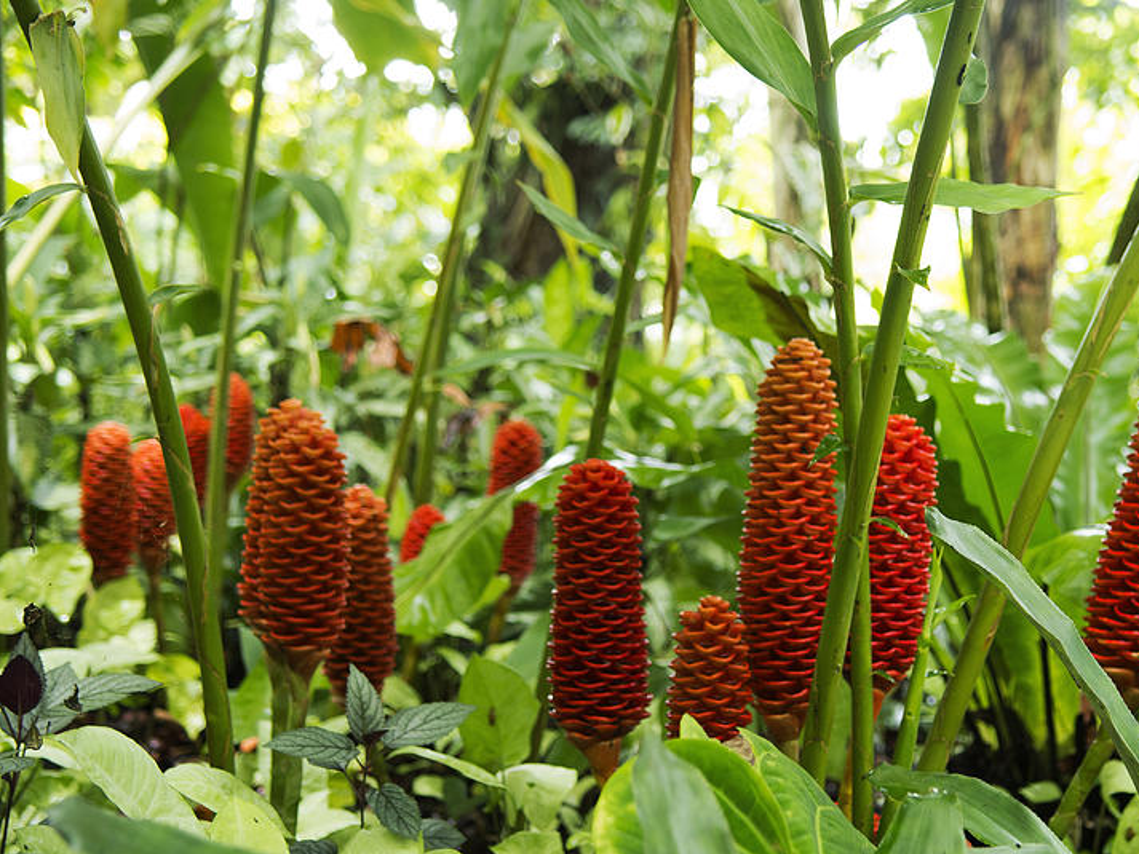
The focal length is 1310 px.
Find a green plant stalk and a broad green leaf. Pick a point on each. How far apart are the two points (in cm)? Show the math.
Green plant stalk: pixel (281, 722), depth ≈ 88.8 cm
Broad green leaf: pixel (1072, 663), depth ≈ 68.4 cm
Gap across the image ≈ 48.1 cm
Depth gap = 88.8 - 68.4 = 20.4 cm
Distance = √(gap across the image² + depth gap²) = √(48.1² + 20.4²) = 52.2 cm
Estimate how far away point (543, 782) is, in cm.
89.7
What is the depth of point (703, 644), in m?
0.772
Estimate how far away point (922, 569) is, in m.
0.813
